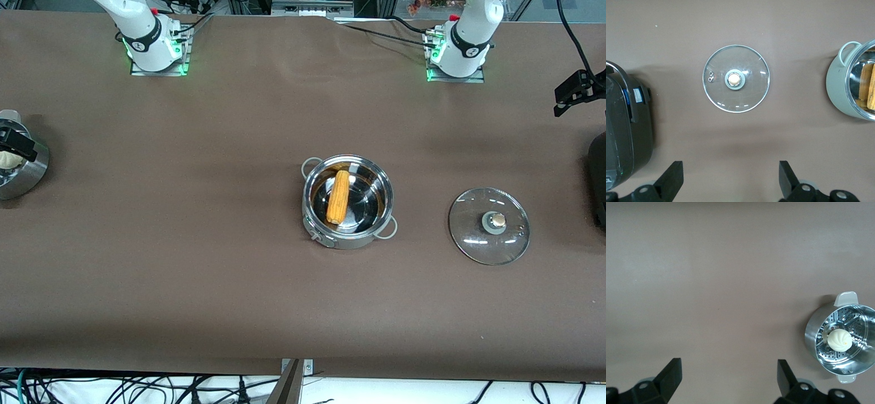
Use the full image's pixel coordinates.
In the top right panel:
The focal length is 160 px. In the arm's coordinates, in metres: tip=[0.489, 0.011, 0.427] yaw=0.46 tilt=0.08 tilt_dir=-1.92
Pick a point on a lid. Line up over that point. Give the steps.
Lid: at (749, 90)
Where the gripper would land: (745, 103)
Offset right in the picture ≈ 0.013 m
Offset up in the picture ≈ 0.045 m
Picture right, in the arm's axes = (cos(yaw), sin(yaw)) = (cos(0.46), sin(0.46)) = (0.896, 0.444)
Picture up, in the arm's axes = (-sin(yaw), cos(yaw)) = (-0.444, 0.896)
Move = offset right × picture right + offset up × picture up = 0.013 × (0.896, 0.444) + 0.045 × (-0.444, 0.896) = (-0.008, 0.046) m
New position = tip + move = (0.489, 0.011) + (-0.008, 0.046) = (0.481, 0.057) m
Distance to move = √((-0.008)² + 0.046²) = 0.047 m
Lined up to begin with (within 0.02 m)? 0.047 ≥ 0.02, so no
